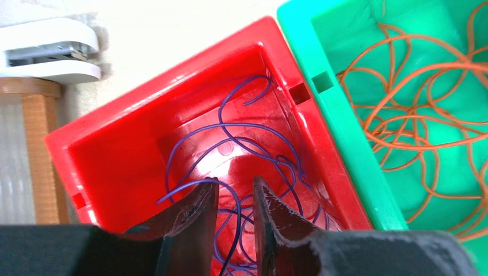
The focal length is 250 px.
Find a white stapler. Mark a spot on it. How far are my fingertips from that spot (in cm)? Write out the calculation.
Where the fingertips would meet: at (234, 182), depth ≈ 14.8 cm
White stapler: at (46, 46), depth ≈ 17.2 cm
Ahead = object depth − fingertip depth = 17.2 − 14.8 = 2.4 cm
Right of the fingertips ≈ -13.4 cm
Down from the fingertips ≈ -9.1 cm
Total distance = √(ahead² + right² + down²) = √(2.4² + (-13.4)² + (-9.1)²) = 16.4 cm
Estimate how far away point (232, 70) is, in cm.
11.4
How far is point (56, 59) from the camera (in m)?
0.176
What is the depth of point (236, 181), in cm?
18.3
